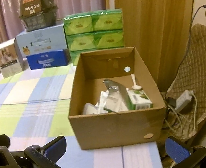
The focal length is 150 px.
depth at the crumpled silver foil bag located at (114, 90) - 422 millimetres
farther from lens, the white spoon located at (134, 83) or the cardboard box located at (116, 127) - the white spoon
the spot at pixel (28, 166) depth (from camera) - 72 millimetres
the spot at pixel (189, 55) depth estimate - 774 millimetres
nearest to cam (the spot at pixel (106, 105)|the spot at pixel (1, 6)) - the spot at pixel (106, 105)
distance camera to the spot at pixel (117, 155) - 355 millimetres
lens-to-spot at pixel (203, 45) distance - 639 millimetres
